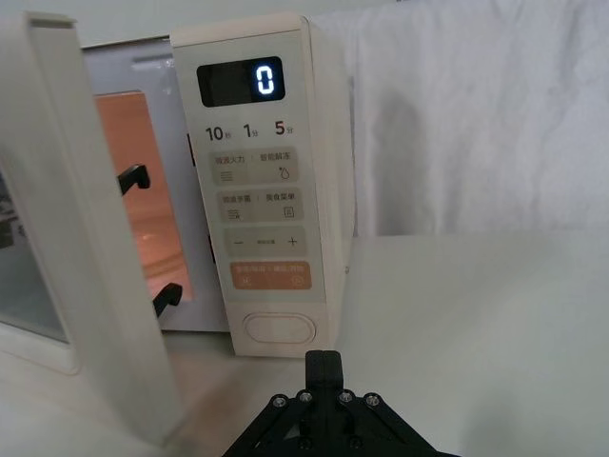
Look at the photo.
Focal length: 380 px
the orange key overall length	2.3 inches
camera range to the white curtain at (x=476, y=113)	20.6 inches
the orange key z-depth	10.6 inches
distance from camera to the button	11.3 inches
